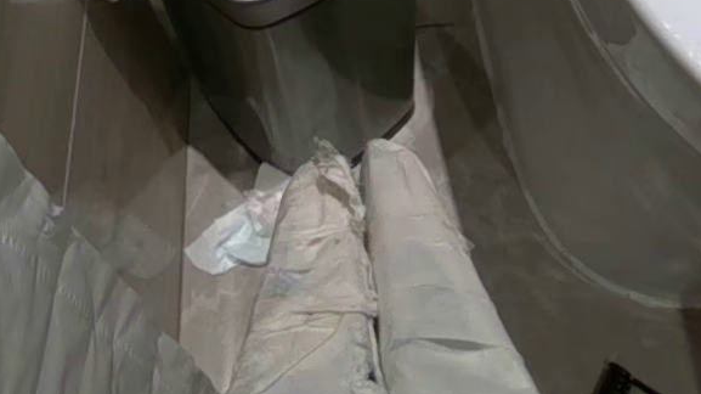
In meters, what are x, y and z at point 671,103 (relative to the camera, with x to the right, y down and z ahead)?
(0.150, -0.043, 0.383)

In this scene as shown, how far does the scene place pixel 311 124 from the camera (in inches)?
27.77

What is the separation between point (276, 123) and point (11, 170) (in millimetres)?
468

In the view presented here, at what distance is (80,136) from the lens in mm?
543

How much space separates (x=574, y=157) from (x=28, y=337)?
0.50 m

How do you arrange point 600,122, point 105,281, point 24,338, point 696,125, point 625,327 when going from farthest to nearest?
1. point 625,327
2. point 600,122
3. point 696,125
4. point 105,281
5. point 24,338

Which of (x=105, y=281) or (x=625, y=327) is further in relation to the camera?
(x=625, y=327)

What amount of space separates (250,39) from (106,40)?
0.13 metres

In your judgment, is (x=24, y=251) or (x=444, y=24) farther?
(x=444, y=24)

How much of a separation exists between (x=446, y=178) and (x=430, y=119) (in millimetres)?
72

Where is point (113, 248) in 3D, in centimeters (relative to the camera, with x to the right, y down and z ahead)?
(-18.4, 4.1, 59.5)

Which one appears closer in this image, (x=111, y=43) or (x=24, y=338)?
(x=24, y=338)

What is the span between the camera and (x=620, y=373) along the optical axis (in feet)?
2.25

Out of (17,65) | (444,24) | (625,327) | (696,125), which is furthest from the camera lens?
(444,24)

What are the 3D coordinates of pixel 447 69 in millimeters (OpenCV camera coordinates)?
(104, -136, 862)

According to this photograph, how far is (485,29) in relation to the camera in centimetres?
85.7

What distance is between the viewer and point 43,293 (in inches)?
9.90

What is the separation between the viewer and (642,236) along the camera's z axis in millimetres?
625

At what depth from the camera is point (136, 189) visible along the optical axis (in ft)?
2.18

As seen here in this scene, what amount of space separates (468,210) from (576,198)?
12.7cm

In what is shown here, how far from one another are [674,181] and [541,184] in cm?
25.3

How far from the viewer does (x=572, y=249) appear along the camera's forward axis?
0.74 m

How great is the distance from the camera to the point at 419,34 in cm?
87.9
